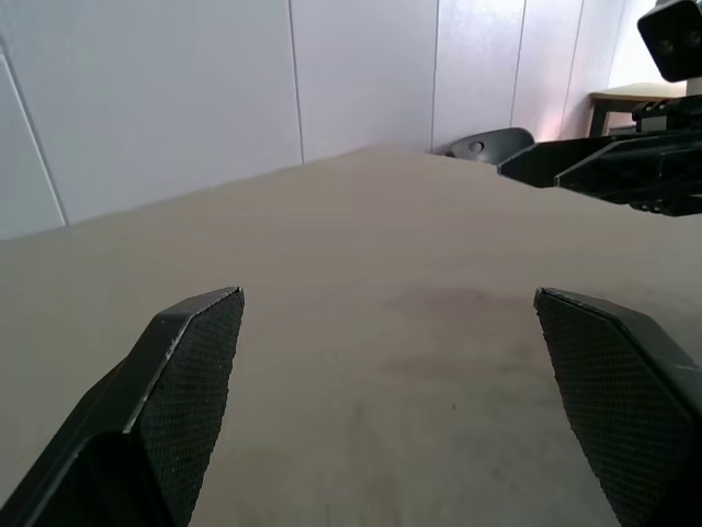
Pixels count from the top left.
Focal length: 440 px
- i need the depth for point column 166, row 326
A rough figure will do.
- 74 mm
- Has point column 161, row 394 got more than 100 mm of space between it and the camera?
- no
- How far back from the lens is point column 425, row 46? A rough figure will do.
- 841 mm
- Does the gap between the lens and point column 70, row 166 exceed 820 mm?
- no
- Estimate depth: point column 313, row 52. A rough figure will do.
- 692 mm
